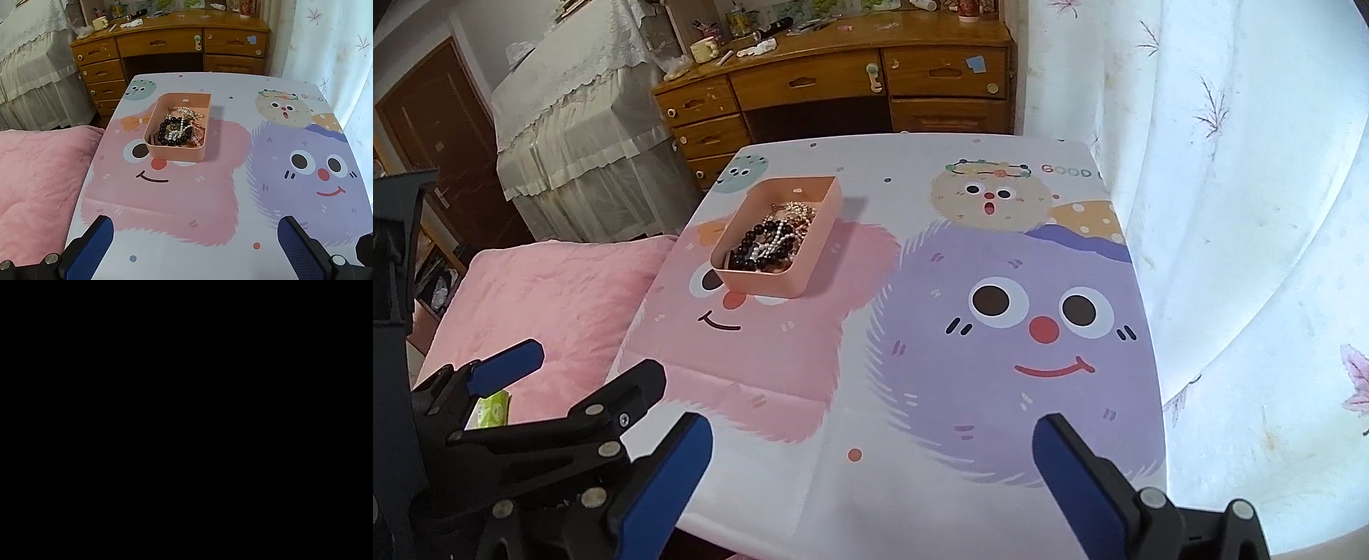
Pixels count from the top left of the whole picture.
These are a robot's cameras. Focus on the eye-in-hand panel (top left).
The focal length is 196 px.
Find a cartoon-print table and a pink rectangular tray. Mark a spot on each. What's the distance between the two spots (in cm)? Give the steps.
Cartoon-print table: pixel (226, 217), depth ≈ 33.8 cm
Pink rectangular tray: pixel (177, 150), depth ≈ 38.1 cm
Gap in the image plane ≈ 15.2 cm
Depth gap = 38.1 - 33.8 = 4.3 cm
Total distance = sqrt(gap in the image plane^2 + depth gap^2) = sqrt(15.2^2 + 4.3^2) = 15.8 cm
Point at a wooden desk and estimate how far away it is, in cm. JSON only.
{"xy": [169, 42], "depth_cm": 90.8}
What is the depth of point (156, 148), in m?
0.386
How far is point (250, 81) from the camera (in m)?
0.580
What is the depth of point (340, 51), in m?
0.371
